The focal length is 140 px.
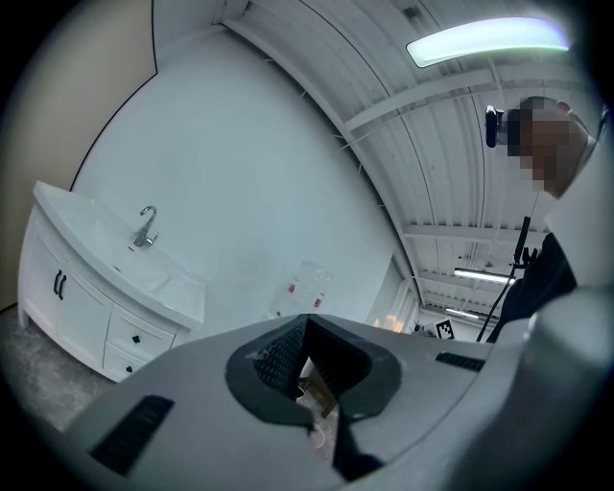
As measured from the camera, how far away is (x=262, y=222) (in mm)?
1094

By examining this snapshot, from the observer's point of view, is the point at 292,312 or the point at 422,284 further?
the point at 422,284

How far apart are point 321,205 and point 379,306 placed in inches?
99.72

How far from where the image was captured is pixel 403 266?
3048 millimetres

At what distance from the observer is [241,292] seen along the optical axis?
1033 millimetres

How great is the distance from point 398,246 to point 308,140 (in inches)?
99.58

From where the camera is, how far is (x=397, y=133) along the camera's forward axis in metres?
1.190

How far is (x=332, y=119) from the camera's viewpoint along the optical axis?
1.254m

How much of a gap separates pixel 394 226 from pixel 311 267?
2.237 metres

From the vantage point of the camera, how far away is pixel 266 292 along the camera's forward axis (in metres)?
1.152

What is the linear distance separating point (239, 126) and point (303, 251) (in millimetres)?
1203

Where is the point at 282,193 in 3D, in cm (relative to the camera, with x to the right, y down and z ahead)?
(-21.7, -44.4, 116.8)

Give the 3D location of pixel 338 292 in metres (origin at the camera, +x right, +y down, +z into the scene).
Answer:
(0.356, 0.564, 1.673)

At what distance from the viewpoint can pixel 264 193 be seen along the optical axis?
107.8cm

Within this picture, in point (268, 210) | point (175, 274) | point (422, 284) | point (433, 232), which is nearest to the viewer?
point (175, 274)

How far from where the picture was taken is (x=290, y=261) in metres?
1.265

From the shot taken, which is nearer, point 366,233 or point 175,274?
point 175,274
